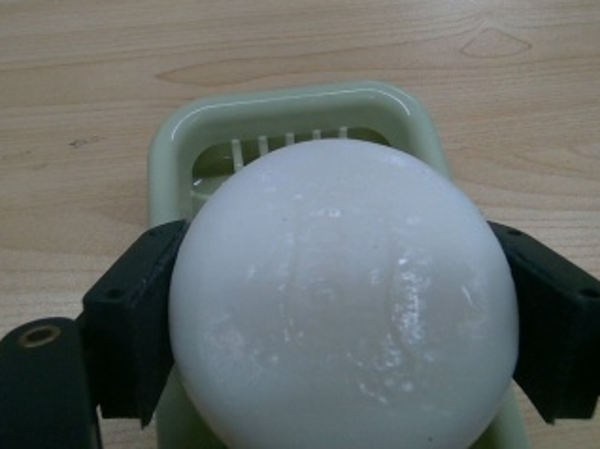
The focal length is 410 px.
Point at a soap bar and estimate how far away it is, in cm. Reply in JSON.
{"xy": [344, 310], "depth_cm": 6.5}
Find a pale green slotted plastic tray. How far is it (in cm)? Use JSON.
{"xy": [227, 129], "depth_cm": 12.6}
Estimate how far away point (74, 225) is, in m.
0.14
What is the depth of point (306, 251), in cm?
6.9
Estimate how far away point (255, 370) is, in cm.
6.4
